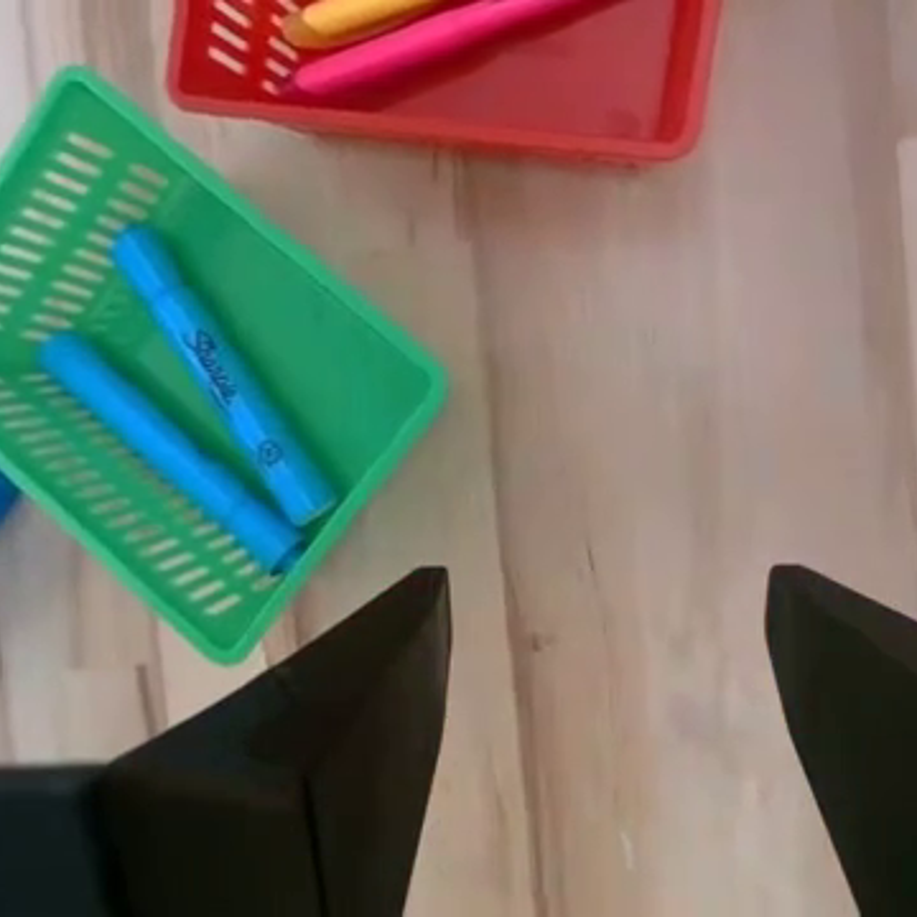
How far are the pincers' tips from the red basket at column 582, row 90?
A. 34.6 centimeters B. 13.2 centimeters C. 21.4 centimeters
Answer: C. 21.4 centimeters
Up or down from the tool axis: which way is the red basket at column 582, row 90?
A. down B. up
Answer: B. up
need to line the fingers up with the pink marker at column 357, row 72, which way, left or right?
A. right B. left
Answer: B. left
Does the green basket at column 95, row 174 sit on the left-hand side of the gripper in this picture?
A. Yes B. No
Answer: A. Yes
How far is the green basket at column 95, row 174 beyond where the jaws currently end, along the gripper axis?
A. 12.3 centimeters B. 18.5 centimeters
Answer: B. 18.5 centimeters
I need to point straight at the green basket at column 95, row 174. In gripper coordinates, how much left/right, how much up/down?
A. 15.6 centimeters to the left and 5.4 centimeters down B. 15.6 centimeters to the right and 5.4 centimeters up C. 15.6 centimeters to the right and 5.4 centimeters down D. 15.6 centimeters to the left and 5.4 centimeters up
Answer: D. 15.6 centimeters to the left and 5.4 centimeters up
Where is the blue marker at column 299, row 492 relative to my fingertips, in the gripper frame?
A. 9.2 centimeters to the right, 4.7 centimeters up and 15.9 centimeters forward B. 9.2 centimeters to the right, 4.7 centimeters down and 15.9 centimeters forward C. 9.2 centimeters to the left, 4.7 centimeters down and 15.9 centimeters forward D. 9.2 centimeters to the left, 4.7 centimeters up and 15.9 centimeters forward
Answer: C. 9.2 centimeters to the left, 4.7 centimeters down and 15.9 centimeters forward
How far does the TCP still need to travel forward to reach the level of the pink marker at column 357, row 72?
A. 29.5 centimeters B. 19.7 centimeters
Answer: B. 19.7 centimeters
